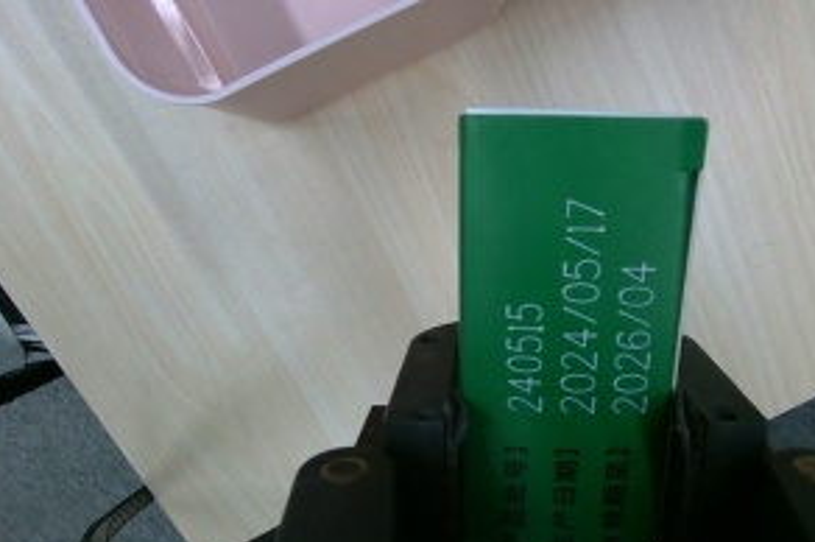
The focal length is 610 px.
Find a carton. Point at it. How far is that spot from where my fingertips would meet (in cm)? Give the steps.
Where the fingertips would meet: at (543, 369), depth ≈ 11.2 cm
Carton: at (579, 378), depth ≈ 7.9 cm
Ahead = object depth − fingertip depth = 7.9 − 11.2 = -3.3 cm
Right of the fingertips ≈ 0.2 cm
Down from the fingertips ≈ -0.1 cm
Distance = √(ahead² + right² + down²) = √((-3.3)² + 0.2² + (-0.1)²) = 3.3 cm
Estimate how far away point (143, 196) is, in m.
0.316
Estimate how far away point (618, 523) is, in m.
0.084
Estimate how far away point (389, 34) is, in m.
0.224
